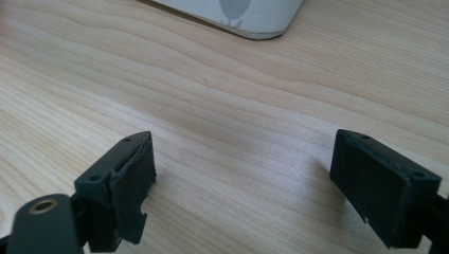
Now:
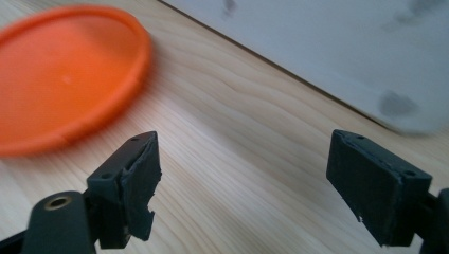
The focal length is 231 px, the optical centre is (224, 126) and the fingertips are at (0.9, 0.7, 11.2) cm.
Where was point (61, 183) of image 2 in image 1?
out of view
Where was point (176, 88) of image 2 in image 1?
[7, 30]
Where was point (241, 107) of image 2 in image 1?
[88, 39]
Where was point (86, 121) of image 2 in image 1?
out of view
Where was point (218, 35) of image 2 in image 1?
out of view
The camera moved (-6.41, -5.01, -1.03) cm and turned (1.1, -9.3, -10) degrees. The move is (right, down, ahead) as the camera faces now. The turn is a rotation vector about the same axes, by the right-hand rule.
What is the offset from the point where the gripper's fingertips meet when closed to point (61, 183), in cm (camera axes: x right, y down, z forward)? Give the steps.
In image 1: out of view, so can't triangulate
Depth by eye: about 14.5 cm
Right of the camera = (x - centre x) * depth / focal length = (61 - 224) * 14.5 / 231 = -10.2 cm
Down from the camera = (y - centre y) * depth / focal length = (183 - 126) * 14.5 / 231 = 3.6 cm
From the fingertips = (right, down, depth) - fingertips = (-10.2, 3.6, 14.5) - (0.9, 0.7, 11.2) = (-11.1, 2.9, 3.3) cm
Is that point where the fingertips would close? no
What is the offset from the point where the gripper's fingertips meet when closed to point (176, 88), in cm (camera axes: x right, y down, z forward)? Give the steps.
In image 1: (7, 30)
Lens distortion: small
Without the rotation = (7, 30) rotated by (-1.1, 9.3, 10) degrees = (86, 17)
Parallax in x = 86 - 176 = -90 px
Pixels from centre = 86 - 224 = -138 px
Depth = (focal length * move right - pixels from centre * move ahead) / parallax = (231 * (-6.41) - (-138) * (-1.03)) / (-90) = (-1480.71 - 142.14) / (-90) = -1622.85 / (-90) = 18.0 cm
Right of the camera = (x - centre x) * depth / focal length = (176 - 224) * 18.0 / 231 = -3.7 cm
Down from the camera = (y - centre y) * depth / focal length = (88 - 126) * 18.0 / 231 = -3.0 cm
From the fingertips = (right, down, depth) - fingertips = (-3.7, -3.0, 18.0) - (0.9, 0.7, 11.2) = (-4.6, -3.7, 6.8) cm
Is that point where the fingertips would close? no
